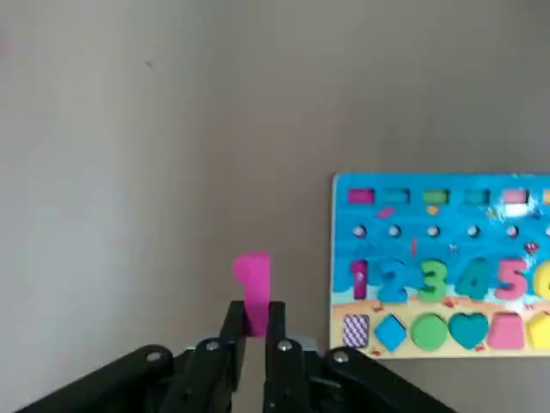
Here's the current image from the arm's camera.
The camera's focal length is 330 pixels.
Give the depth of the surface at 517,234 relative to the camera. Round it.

31cm

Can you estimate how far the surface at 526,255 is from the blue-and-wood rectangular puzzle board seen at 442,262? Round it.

8cm

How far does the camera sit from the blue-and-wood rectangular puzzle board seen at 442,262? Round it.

31cm

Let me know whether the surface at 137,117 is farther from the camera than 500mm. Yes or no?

no

